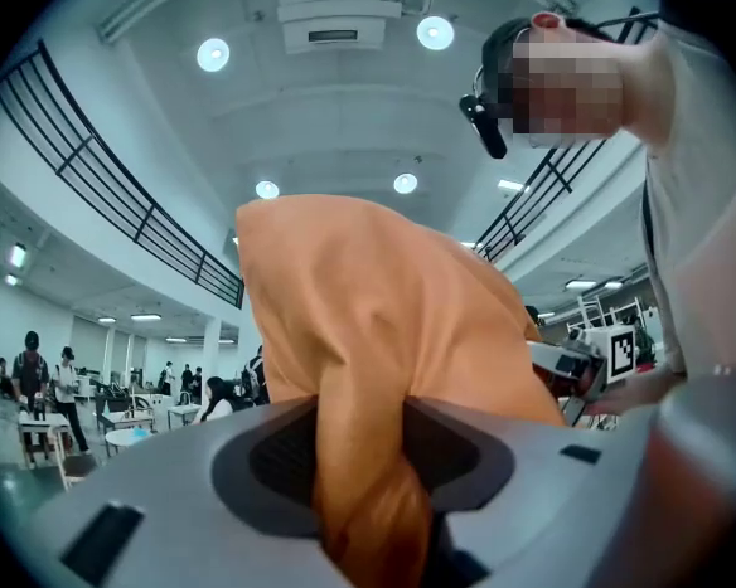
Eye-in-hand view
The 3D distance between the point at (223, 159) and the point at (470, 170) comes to 6.51 m.
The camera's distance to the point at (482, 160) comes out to 4.15 m.
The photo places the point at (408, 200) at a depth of 5.73 m.
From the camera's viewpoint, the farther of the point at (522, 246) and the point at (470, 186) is the point at (470, 186).
